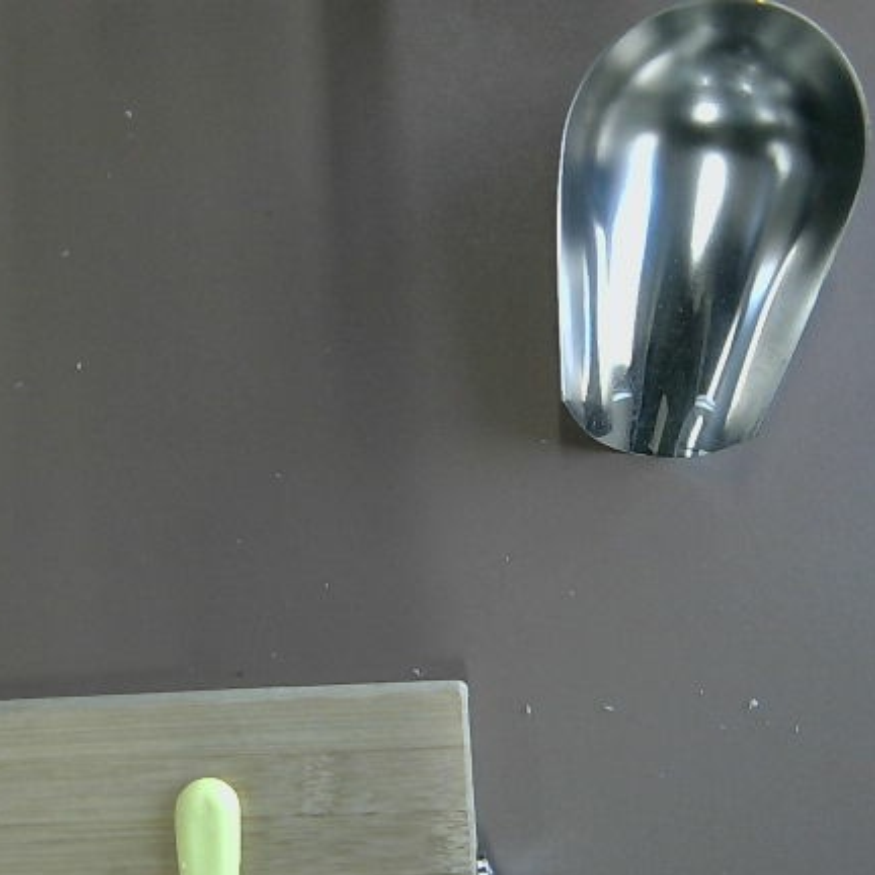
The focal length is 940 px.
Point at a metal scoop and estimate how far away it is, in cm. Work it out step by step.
Position in the image: (718, 126)
Endpoints: (560, 227), (843, 227)
Apparent size = 843 - 560 = 283 px
Physical size ≈ 9.2 cm
Depth = focal length · physical size / apparent size = 940 · 9.2 / 283 = 30.6 cm
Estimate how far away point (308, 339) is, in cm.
34.5
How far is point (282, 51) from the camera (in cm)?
34.7
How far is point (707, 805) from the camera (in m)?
0.336
